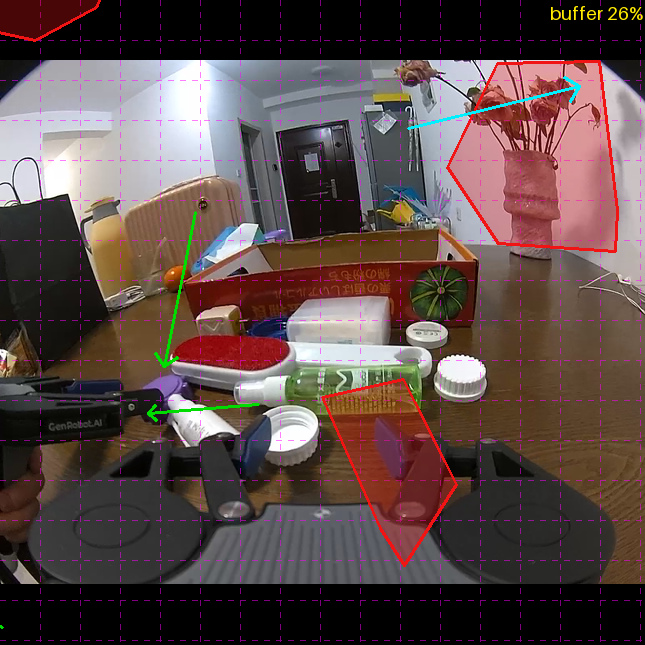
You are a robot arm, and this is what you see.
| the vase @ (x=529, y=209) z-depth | 45.5 centimetres |
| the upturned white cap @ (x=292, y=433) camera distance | 16.9 centimetres |
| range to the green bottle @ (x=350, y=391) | 17.9 centimetres |
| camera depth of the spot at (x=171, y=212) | 56.9 centimetres |
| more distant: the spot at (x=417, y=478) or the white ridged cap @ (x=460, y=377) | The white ridged cap @ (x=460, y=377) |
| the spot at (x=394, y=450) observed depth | 9.6 centimetres |
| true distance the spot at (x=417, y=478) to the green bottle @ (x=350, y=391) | 11.1 centimetres |
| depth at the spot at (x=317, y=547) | 4.4 centimetres |
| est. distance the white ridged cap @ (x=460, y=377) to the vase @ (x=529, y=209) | 51.7 centimetres |
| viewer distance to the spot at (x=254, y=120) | 306.7 centimetres |
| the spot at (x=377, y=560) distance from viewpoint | 4.1 centimetres |
